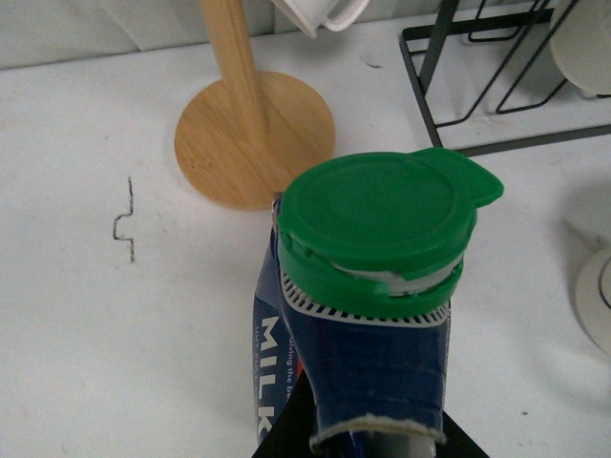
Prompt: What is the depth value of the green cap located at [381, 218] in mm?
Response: 66

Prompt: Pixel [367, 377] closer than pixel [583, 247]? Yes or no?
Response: yes

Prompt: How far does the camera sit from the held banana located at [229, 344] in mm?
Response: not in view

